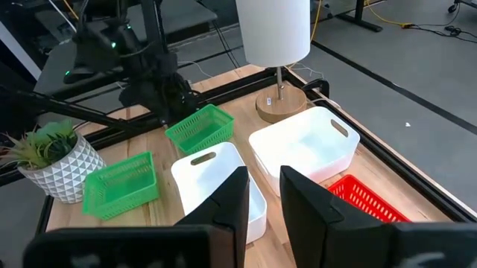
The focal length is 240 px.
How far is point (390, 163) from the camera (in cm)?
50.2
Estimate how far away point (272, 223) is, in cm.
45.5
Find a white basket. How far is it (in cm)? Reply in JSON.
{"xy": [302, 144], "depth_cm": 58.6}
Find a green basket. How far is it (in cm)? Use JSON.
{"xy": [120, 185], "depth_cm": 57.3}
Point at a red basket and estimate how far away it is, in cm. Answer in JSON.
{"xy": [348, 188], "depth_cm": 44.9}
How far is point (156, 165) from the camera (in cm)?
61.7
